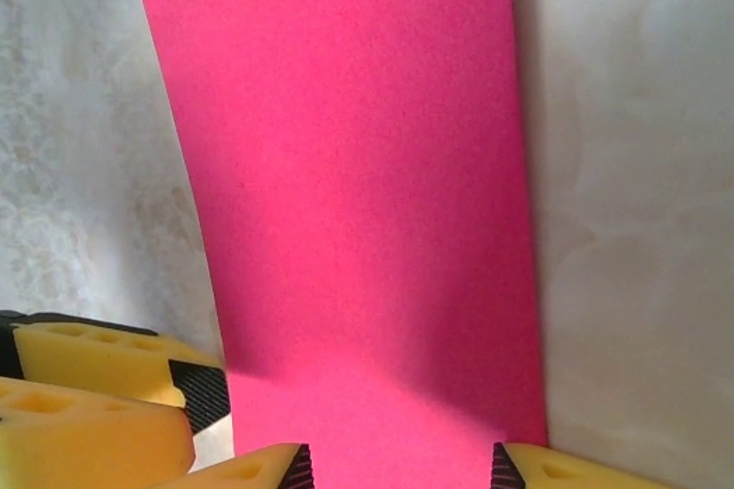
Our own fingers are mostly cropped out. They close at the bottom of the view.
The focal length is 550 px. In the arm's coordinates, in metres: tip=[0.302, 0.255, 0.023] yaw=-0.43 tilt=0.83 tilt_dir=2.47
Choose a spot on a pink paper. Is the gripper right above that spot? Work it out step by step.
Pink paper: at (336, 53)
Spot straight below the gripper: (448, 442)
Offset right in the image: about -0.026 m
Offset up in the image: about 0.069 m
Image right, in the arm's axes = (cos(yaw), sin(yaw)) = (cos(-0.43), sin(-0.43)) = (0.909, -0.417)
Image up, in the arm's axes = (-sin(yaw), cos(yaw)) = (0.417, 0.909)
Move = offset right * image right + offset up * image up = -0.026 * (0.909, -0.417) + 0.069 * (0.417, 0.909) = (0.005, 0.074) m
Goal = tip + move = (0.302, 0.255) + (0.005, 0.074) = (0.307, 0.329) m
Length of the move = sqrt(0.005^2 + 0.074^2) = 0.074 m
Lined up (within 0.02 m)? 0.074 >= 0.02, so no
